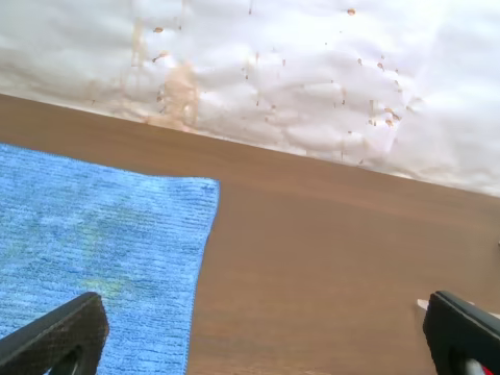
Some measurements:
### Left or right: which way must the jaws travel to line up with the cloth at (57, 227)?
left

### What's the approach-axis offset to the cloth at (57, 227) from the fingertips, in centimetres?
19.8 centimetres

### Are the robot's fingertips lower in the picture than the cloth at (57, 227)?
yes

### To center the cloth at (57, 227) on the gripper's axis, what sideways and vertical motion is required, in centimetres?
21.2 centimetres to the left, then 11.0 centimetres down

